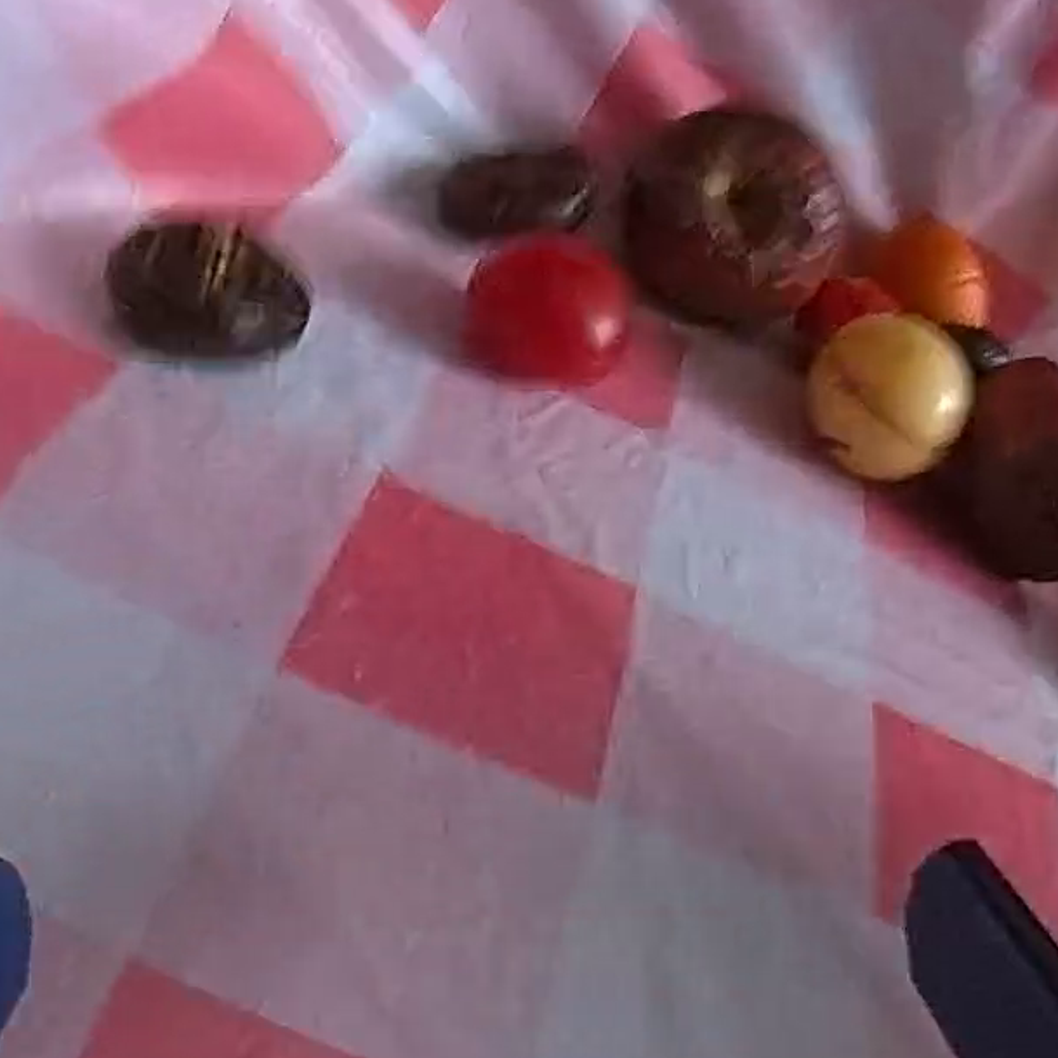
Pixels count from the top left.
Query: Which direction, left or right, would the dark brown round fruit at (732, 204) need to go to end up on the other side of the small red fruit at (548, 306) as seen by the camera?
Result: Left.
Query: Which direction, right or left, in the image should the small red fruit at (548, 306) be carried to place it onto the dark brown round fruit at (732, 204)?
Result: Right.
